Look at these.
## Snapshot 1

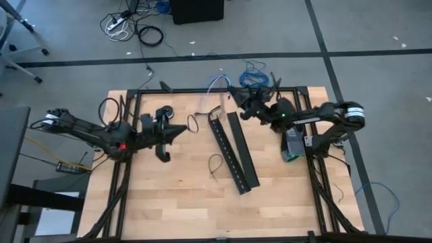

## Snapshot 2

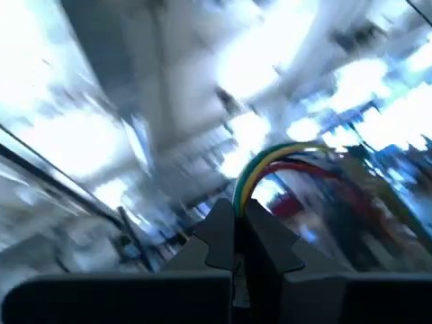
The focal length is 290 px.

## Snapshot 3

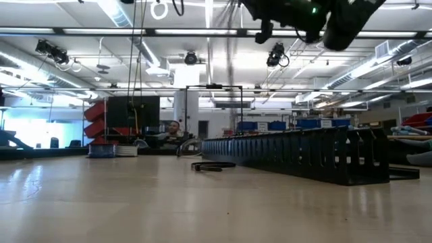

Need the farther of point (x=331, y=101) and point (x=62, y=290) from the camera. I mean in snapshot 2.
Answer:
Point (x=331, y=101).
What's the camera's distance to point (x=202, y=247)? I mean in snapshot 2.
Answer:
6.8 cm.
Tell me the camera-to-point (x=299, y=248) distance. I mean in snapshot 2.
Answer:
6.8 cm.
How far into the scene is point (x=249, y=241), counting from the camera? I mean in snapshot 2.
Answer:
8.3 cm.
